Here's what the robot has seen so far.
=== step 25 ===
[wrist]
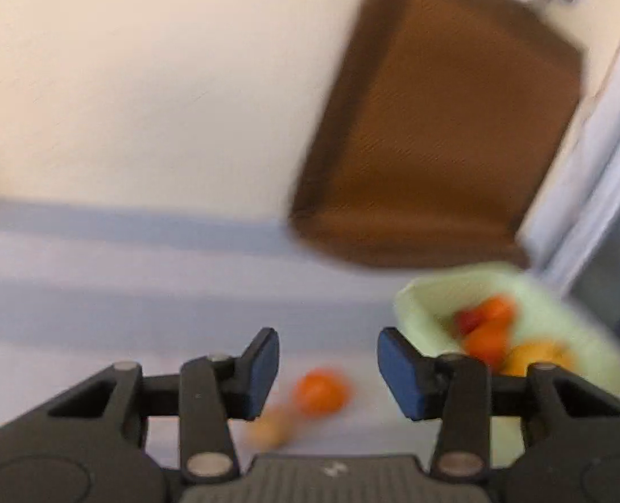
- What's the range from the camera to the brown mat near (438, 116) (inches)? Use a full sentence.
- From the viewpoint of this photo, the brown mat near (438, 116) is 16.1 inches away.
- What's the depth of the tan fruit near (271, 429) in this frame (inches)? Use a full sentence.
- The distance from the camera to the tan fruit near (271, 429) comes out to 7.5 inches.
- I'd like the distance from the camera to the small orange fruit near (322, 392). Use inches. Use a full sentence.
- The small orange fruit near (322, 392) appears at a camera distance of 8.5 inches.
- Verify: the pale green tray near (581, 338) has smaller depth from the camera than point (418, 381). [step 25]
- No
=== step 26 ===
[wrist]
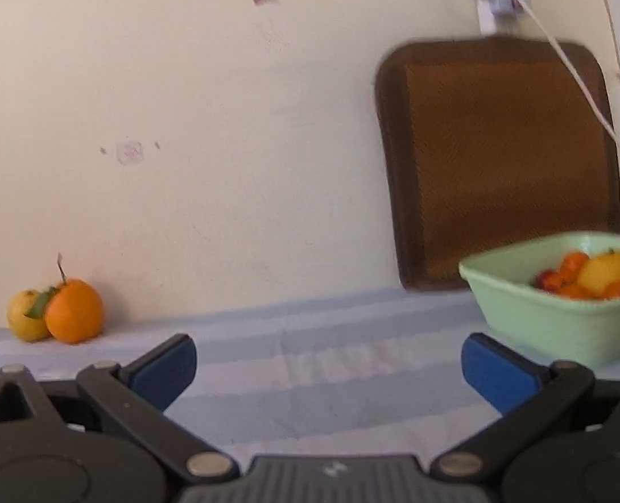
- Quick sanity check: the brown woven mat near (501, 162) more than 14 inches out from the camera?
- Yes
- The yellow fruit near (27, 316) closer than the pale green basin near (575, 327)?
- No
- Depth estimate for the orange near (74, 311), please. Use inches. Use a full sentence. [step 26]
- The distance from the camera to the orange near (74, 311) comes out to 17.1 inches.
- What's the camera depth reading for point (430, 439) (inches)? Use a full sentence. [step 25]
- Point (430, 439) sits 9.2 inches from the camera.
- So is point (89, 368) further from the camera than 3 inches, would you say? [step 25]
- Yes
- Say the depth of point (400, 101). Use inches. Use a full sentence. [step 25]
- Point (400, 101) lies at roughly 15.1 inches from the camera.
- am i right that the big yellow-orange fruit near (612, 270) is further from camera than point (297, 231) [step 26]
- No
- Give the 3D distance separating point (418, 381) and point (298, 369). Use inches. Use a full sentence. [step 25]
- Point (418, 381) and point (298, 369) sit about 6.6 inches from each other.
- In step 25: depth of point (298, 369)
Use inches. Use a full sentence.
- Along the camera's viewing axis, point (298, 369) is 10.1 inches out.
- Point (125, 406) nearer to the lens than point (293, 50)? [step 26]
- Yes
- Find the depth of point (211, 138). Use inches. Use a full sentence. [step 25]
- The distance between the lens and point (211, 138) is 14.4 inches.
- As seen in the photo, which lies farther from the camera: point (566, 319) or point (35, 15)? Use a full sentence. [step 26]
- Between point (566, 319) and point (35, 15), the greater distance from the camera belongs to point (35, 15).
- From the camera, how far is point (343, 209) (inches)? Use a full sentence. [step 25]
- By my estimate, point (343, 209) is 17.5 inches from the camera.
